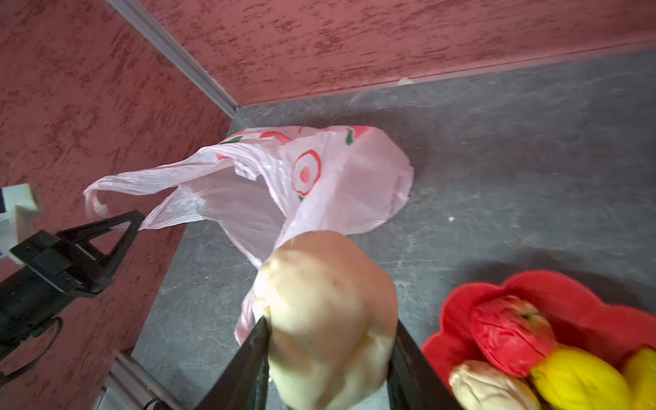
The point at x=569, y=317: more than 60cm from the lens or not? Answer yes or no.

no

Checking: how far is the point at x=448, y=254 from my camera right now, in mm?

356mm

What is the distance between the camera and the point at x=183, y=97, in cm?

68.1cm

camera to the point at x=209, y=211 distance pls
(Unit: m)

0.320m

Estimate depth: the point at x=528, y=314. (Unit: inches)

9.7in

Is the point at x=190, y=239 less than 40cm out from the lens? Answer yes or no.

no

